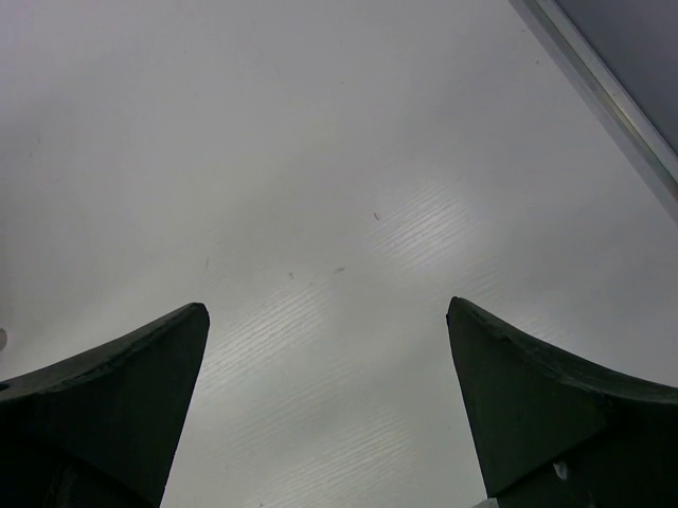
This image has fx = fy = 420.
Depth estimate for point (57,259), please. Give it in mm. 417 millimetres
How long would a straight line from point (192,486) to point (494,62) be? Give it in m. 0.458 metres
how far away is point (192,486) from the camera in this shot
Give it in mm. 373 millimetres
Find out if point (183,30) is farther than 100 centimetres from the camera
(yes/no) no
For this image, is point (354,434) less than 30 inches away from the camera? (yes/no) yes
